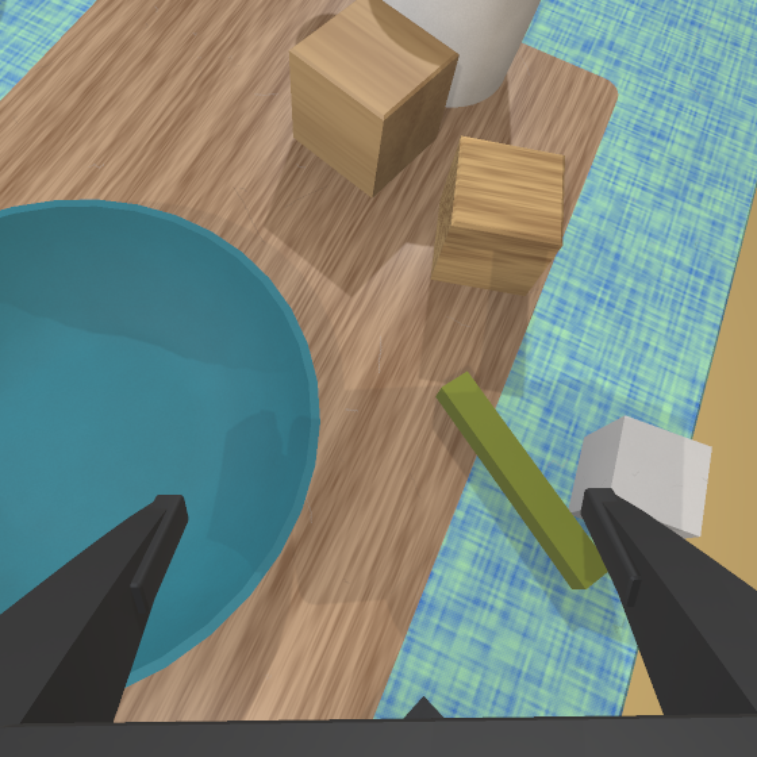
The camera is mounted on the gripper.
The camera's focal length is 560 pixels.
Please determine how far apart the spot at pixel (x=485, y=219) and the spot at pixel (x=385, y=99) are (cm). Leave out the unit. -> 6.2
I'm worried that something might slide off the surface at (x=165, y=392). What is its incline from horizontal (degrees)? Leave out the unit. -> 0
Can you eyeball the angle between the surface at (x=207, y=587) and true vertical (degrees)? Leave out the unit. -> 41
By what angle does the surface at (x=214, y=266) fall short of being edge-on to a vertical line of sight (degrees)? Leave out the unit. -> 35
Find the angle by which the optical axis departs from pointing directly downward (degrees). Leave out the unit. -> 21
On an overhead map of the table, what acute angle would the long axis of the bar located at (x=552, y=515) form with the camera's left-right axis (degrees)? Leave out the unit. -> 56
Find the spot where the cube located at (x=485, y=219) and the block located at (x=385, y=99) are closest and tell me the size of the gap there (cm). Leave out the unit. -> 2.3
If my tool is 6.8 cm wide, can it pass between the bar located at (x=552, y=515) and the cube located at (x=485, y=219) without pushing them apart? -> No.
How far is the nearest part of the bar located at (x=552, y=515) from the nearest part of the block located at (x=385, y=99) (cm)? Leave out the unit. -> 9.5
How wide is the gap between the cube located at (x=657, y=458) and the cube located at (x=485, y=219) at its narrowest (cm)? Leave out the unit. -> 6.6
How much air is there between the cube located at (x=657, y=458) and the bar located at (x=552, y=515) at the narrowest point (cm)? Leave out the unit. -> 0.4
